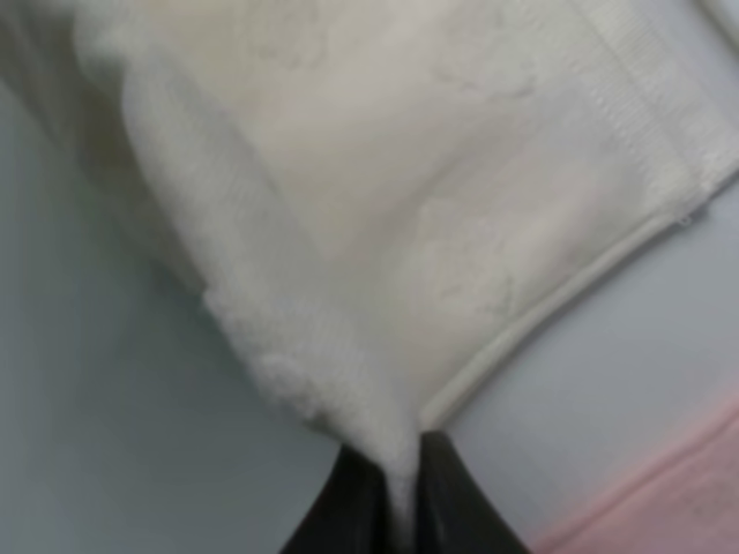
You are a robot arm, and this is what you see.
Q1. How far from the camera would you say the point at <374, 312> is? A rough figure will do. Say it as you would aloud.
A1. Twenty-one centimetres.

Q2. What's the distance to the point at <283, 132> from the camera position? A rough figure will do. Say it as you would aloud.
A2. Twenty-one centimetres.

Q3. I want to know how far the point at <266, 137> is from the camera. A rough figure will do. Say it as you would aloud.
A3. Twenty-one centimetres.

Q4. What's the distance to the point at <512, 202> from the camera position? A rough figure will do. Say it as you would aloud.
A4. Twenty centimetres.

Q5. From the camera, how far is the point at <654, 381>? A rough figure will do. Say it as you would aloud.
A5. Twenty-one centimetres.

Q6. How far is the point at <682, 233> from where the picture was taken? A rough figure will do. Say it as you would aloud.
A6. Twenty-one centimetres.

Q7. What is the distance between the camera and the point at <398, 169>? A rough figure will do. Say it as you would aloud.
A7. Twenty-one centimetres.

